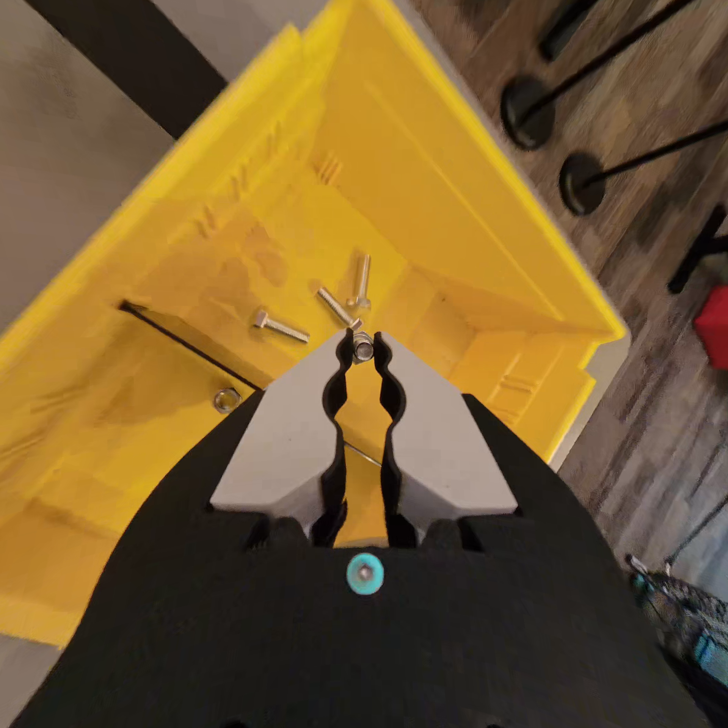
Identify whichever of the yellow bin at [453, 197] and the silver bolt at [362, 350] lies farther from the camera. the yellow bin
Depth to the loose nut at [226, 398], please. 0.197 meters
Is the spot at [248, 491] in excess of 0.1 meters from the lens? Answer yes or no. no
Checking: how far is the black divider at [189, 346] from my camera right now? 0.133 meters
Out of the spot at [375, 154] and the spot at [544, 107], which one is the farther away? the spot at [544, 107]
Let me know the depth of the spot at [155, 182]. 0.092 meters
